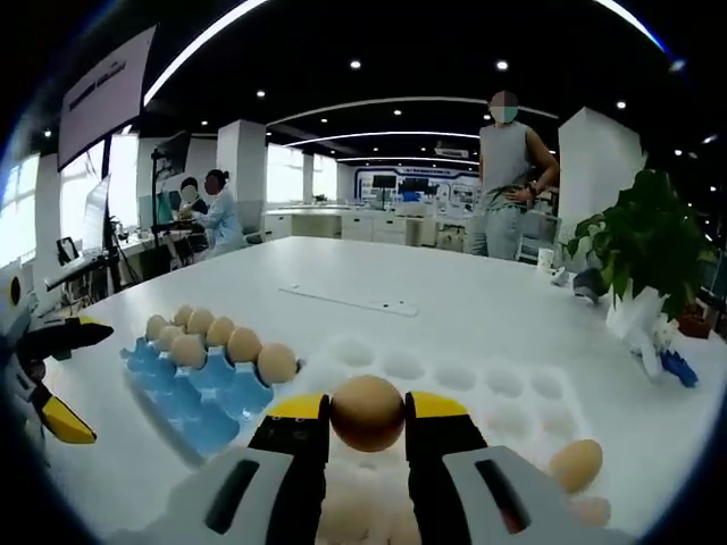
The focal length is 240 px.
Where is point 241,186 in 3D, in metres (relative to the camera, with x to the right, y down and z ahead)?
(-2.306, -1.750, 3.714)

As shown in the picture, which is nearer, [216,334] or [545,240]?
[216,334]

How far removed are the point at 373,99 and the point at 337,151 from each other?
9.818 ft

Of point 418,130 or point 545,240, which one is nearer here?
point 545,240

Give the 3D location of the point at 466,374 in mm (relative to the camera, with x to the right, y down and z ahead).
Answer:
(101, 94, 217)

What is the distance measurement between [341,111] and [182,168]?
3794mm

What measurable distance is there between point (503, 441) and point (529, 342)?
9.54 inches

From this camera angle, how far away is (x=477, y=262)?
0.801 meters

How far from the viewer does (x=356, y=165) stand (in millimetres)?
6257

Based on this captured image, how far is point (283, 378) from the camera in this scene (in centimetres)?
20.6

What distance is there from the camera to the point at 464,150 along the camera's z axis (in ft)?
17.268

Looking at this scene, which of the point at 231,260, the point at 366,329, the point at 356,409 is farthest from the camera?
the point at 231,260

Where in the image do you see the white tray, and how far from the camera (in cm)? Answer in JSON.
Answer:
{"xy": [456, 375], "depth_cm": 21.6}

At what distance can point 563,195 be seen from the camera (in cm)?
248.9

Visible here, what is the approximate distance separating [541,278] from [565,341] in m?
0.440

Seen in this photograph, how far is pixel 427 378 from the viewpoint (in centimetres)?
21.4

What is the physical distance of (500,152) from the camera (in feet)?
3.503

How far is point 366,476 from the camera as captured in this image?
0.117 metres
